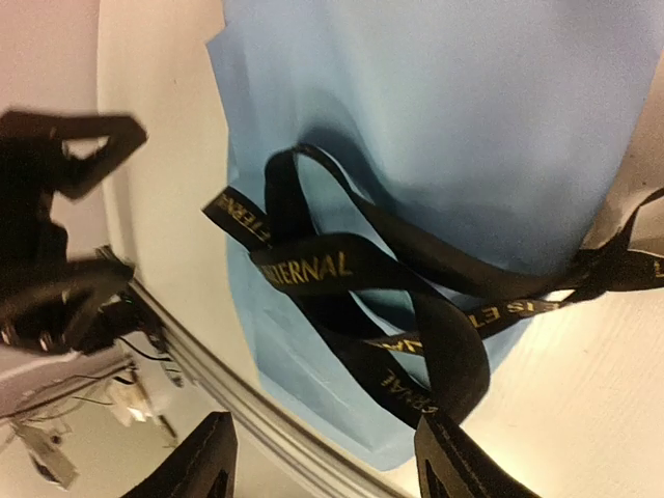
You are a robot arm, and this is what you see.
The point at (122, 120) sits 12.6 cm from the camera.
The distance between the lens and the point at (509, 145) is 11.7 cm.
The point at (581, 227) lies at roughly 12.3 cm from the camera.
Out of the point at (160, 141) and the point at (562, 194), the one further from the camera is the point at (160, 141).
From the viewpoint of this photo, the point at (14, 252) is 12.9 cm away.
The point at (327, 419) lies at roughly 24.2 cm from the camera.
The real-world distance between the point at (327, 419) and the point at (160, 141) is approximately 35.0 cm.
